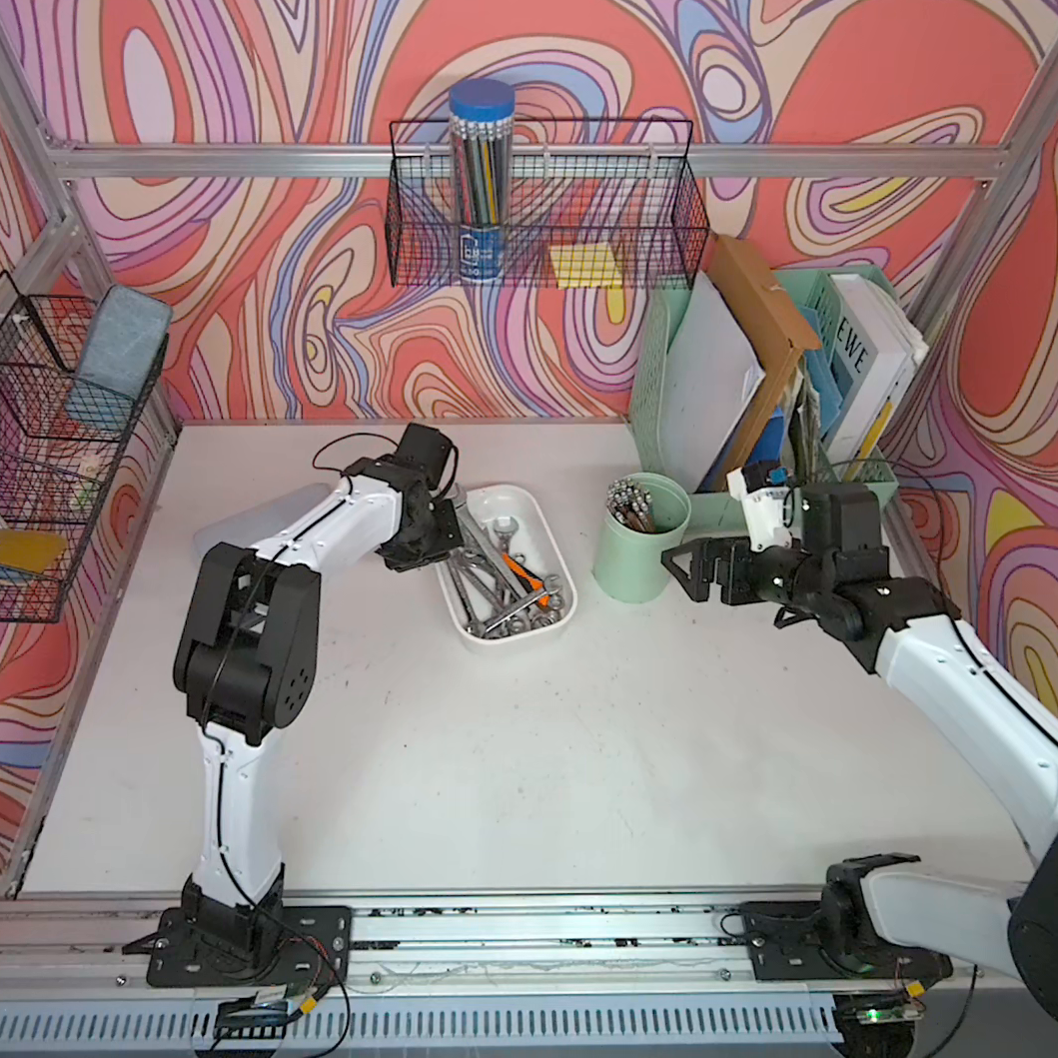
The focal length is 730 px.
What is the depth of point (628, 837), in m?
0.82
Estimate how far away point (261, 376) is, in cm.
119.3
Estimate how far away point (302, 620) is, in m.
0.54
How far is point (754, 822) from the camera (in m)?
0.84
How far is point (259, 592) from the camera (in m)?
0.58
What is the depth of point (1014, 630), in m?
0.93
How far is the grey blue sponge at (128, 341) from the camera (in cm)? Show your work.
Opposite edges: (109, 387), (146, 295)
Physical size ≈ 11.3 cm
Size in the image = sqrt((146 - 109)^2 + (387 - 295)^2) = 99 px
Depth = focal length * physical size / size in the image = 730 * 11.3 / 99 = 83.3 cm
